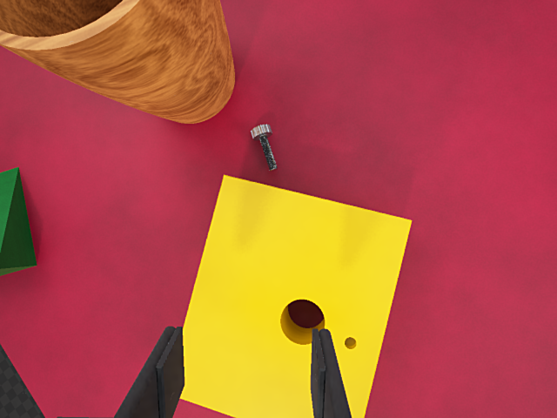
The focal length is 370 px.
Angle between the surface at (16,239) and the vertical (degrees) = 0°
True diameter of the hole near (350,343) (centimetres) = 0.6 centimeters
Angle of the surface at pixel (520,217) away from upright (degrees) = 90°
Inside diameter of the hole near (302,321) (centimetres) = 2.1 centimeters
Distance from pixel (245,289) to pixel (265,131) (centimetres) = 8.8 centimeters
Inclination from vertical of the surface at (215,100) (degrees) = 10°
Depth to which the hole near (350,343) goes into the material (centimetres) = 0.5 centimeters
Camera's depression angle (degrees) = 81°
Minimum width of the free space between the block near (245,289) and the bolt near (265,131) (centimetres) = 1.1 centimeters
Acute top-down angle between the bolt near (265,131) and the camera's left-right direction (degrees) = 72°
